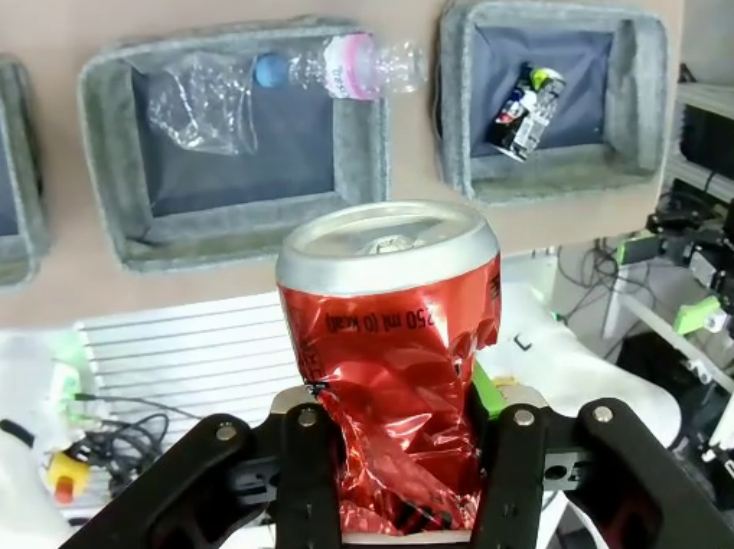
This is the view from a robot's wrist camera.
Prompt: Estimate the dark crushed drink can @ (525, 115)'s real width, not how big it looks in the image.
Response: I'd estimate 5.6 centimetres.

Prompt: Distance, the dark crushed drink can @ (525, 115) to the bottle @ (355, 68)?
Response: approx 24.1 centimetres

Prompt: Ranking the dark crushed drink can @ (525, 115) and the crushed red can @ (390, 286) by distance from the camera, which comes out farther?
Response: The dark crushed drink can is farther.

